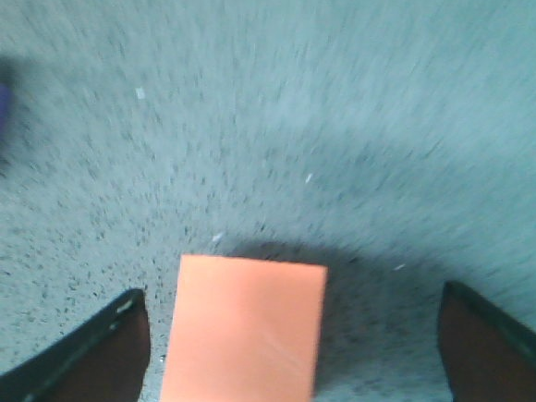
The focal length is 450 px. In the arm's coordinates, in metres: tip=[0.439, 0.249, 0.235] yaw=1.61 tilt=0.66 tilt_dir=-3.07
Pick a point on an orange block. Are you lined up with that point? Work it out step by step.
Orange block: at (245, 339)
Going straight down, the gripper lands at: (308, 325)
Error right in the image ≈ -0.024 m
Error up in the image ≈ -0.004 m
Image right, in the arm's axes = (cos(yaw), sin(yaw)) = (cos(1.61), sin(1.61)) = (-0.039, 0.999)
Image up, in the arm's axes = (-sin(yaw), cos(yaw)) = (-0.999, -0.039)
Move = error right × image right + error up × image up = -0.024 × (-0.039, 0.999) + (-0.004) × (-0.999, -0.039) = (0.005, -0.024) m
Target = tip + move = (0.439, 0.249) + (0.005, -0.024) = (0.444, 0.225) m
Distance to move = √(0.005² + (-0.024)²) = 0.025 m
Lined up (within 0.02 m)? 0.025 ≥ 0.02, so no
